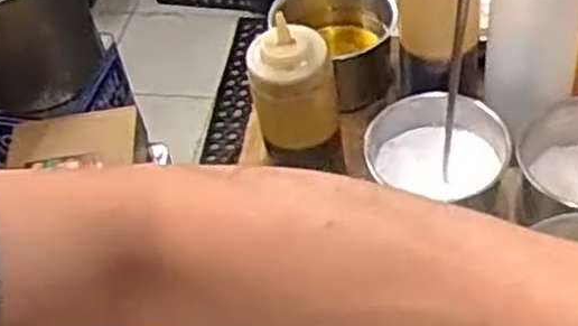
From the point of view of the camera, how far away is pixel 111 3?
7.145ft

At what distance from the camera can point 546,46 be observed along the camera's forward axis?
68.6cm

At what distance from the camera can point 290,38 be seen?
0.677 meters

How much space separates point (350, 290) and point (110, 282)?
86 mm

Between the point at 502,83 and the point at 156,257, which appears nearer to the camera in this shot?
the point at 156,257

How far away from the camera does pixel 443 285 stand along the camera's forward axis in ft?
1.001

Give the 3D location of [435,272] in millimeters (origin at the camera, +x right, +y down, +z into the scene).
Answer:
(52, 39, 306)

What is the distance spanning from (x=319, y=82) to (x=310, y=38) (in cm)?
3.6

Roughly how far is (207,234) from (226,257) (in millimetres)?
11

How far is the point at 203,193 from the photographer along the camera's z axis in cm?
32.3

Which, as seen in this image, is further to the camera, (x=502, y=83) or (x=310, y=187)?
(x=502, y=83)

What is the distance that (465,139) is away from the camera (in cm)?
74.4

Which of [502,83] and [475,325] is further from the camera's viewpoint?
[502,83]

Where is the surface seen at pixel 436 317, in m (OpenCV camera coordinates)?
(0.053, 0.056, 0.307)

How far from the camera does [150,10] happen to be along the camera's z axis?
86.45 inches

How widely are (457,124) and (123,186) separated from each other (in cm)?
47.3

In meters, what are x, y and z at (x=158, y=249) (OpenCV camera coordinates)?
(-0.046, 0.031, 0.309)

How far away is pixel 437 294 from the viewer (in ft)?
1.002

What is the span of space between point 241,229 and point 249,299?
29 millimetres

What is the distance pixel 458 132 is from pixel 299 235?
1.515 ft

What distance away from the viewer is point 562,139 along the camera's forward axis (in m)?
0.733
